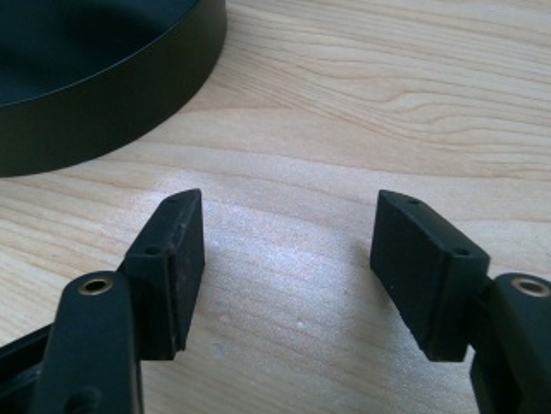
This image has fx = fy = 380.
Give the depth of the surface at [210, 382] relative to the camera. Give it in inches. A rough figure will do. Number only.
4
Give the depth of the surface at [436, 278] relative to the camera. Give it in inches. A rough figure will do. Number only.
3
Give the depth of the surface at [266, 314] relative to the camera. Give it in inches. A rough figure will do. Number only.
4
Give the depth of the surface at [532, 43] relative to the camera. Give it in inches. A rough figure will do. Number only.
6
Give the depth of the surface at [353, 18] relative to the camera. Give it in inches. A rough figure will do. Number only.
7
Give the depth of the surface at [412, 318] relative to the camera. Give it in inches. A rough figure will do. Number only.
3
